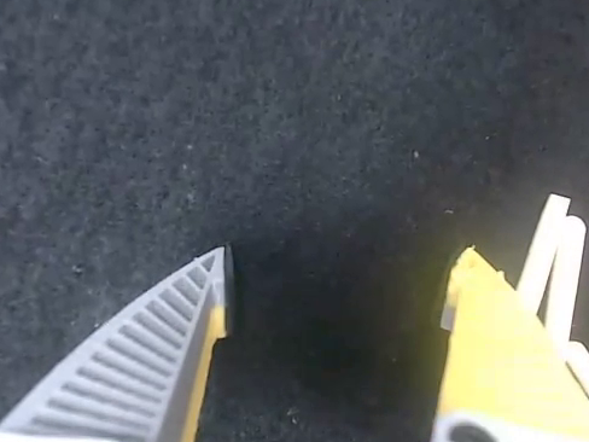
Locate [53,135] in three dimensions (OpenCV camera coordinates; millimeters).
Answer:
(-53, -19, 119)

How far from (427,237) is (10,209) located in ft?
0.33

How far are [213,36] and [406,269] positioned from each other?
76 millimetres

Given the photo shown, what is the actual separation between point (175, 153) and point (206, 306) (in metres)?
0.04

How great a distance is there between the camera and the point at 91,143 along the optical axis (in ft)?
0.40

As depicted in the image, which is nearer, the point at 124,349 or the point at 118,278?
the point at 124,349

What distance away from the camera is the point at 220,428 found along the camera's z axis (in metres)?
0.15

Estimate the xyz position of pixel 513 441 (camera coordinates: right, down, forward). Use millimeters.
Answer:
(28, 28, 74)

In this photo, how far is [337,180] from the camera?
0.14 metres

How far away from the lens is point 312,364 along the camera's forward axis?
146mm

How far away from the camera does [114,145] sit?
0.399 ft

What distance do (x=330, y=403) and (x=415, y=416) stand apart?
0.03m

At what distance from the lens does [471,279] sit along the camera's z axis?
11.6cm

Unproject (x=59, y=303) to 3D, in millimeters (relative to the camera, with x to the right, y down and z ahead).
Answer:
(-54, 19, 129)

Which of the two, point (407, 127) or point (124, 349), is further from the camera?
point (407, 127)

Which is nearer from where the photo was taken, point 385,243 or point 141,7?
point 141,7

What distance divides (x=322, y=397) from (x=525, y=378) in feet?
0.24

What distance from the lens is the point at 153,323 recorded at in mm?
103

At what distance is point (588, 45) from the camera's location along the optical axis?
14.0cm

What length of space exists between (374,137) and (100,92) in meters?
0.06

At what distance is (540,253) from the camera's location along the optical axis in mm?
144
